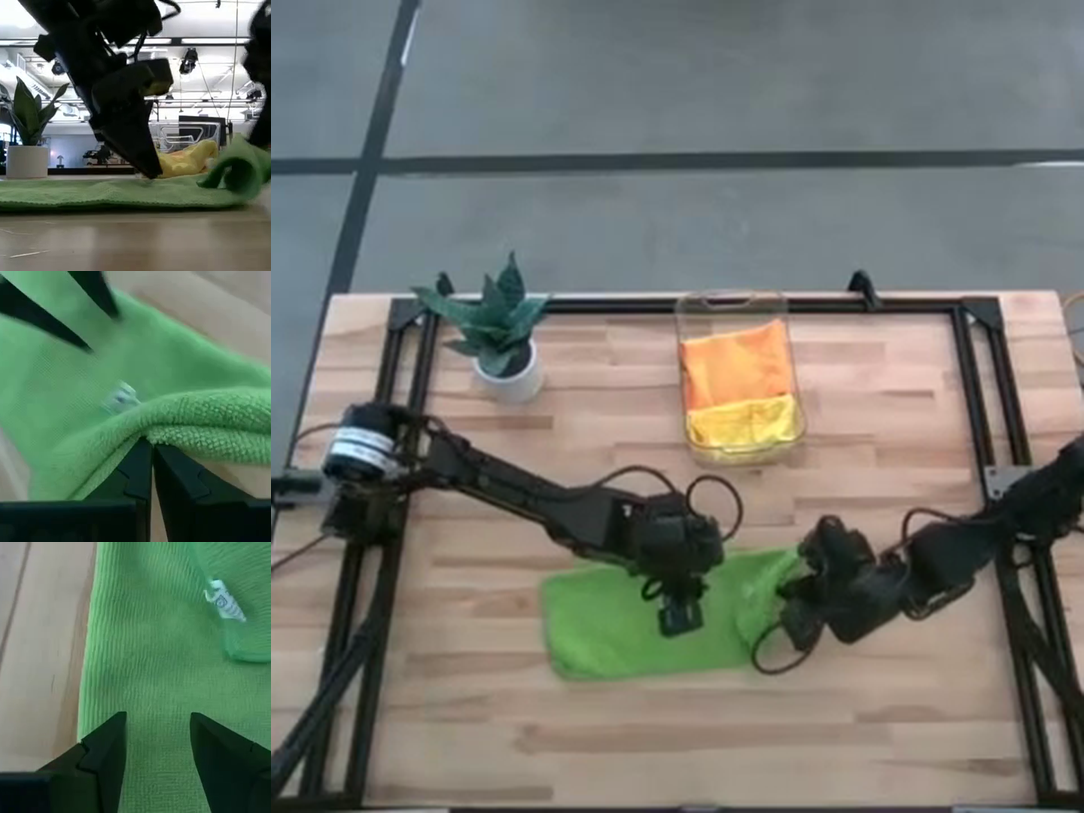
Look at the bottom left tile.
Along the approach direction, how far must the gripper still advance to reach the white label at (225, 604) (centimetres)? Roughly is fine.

4 cm

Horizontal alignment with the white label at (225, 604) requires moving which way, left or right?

right

